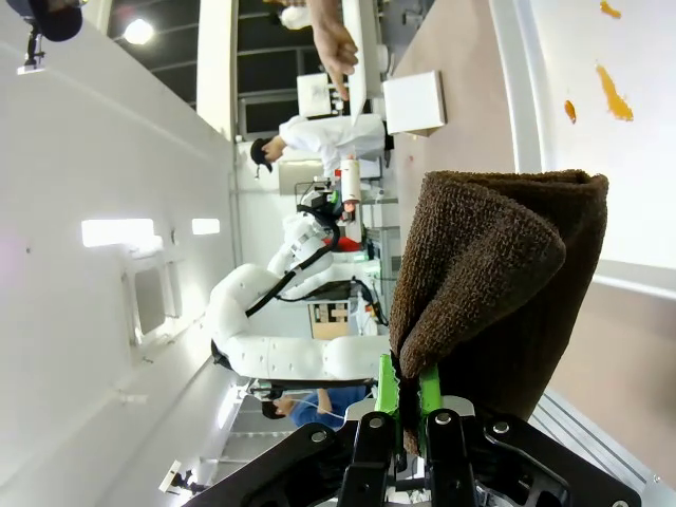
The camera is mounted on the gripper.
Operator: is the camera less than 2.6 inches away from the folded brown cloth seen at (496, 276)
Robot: no
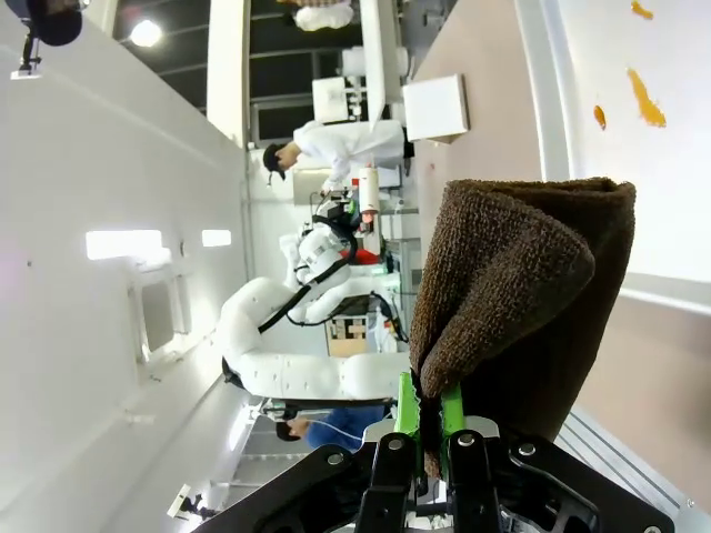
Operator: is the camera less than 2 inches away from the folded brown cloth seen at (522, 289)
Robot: no
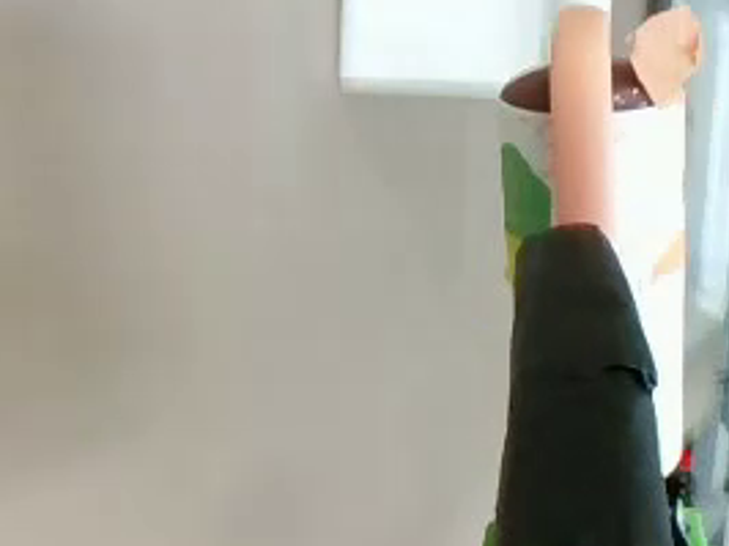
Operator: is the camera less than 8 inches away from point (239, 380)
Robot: no
